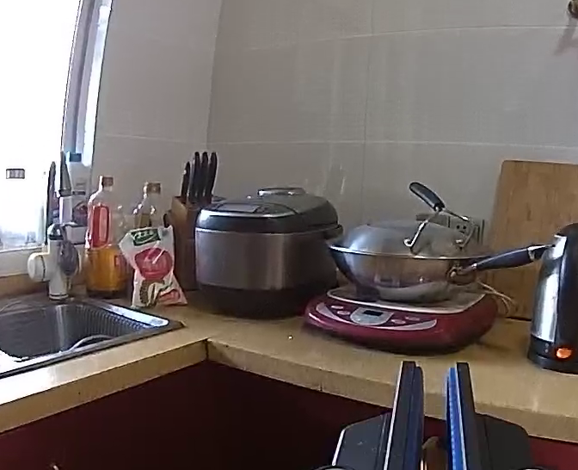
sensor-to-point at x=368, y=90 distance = 137 cm
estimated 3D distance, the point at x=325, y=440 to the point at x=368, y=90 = 92 cm
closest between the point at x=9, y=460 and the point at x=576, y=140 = the point at x=9, y=460
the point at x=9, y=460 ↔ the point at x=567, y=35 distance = 136 cm
